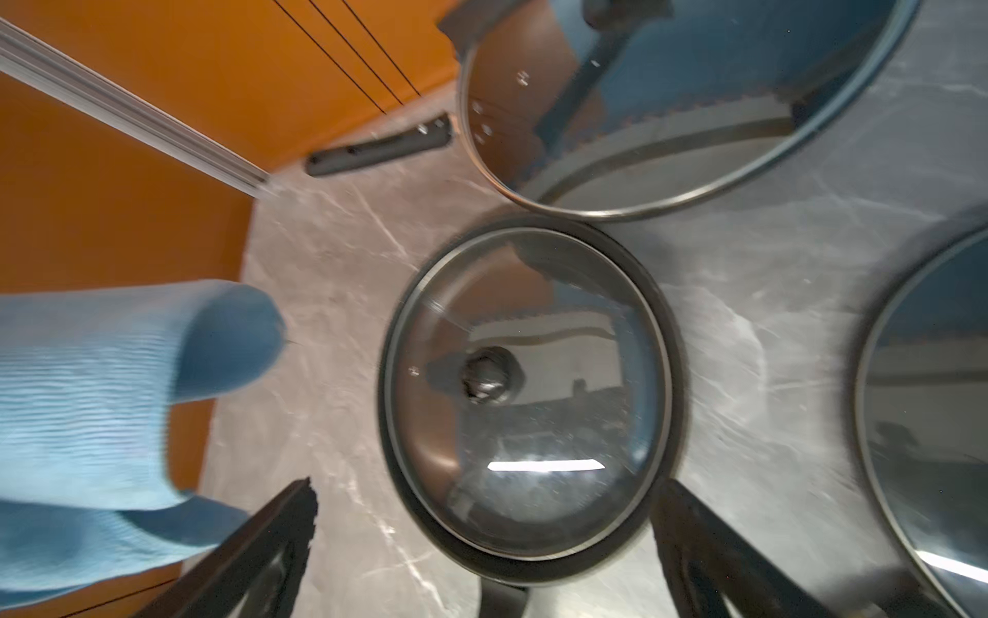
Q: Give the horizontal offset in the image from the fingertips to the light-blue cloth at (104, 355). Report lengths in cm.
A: 15.1 centimetres to the left
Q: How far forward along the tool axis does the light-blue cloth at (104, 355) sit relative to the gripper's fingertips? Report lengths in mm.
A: around 50 millimetres
